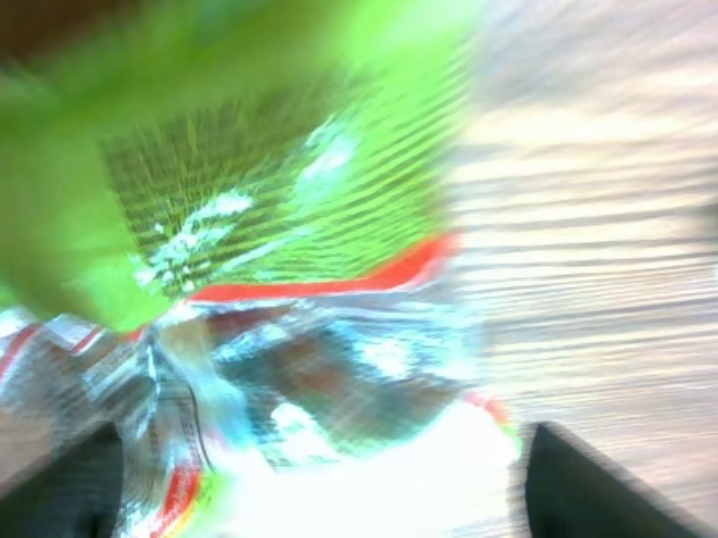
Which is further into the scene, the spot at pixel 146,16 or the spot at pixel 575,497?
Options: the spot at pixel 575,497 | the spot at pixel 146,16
the spot at pixel 146,16
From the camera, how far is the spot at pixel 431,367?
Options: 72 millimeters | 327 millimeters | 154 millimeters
154 millimeters
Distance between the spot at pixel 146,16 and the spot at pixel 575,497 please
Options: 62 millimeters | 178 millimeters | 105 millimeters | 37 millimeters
105 millimeters
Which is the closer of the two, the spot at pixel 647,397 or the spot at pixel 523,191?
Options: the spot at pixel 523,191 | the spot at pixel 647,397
the spot at pixel 523,191
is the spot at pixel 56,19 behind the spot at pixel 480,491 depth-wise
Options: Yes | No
No
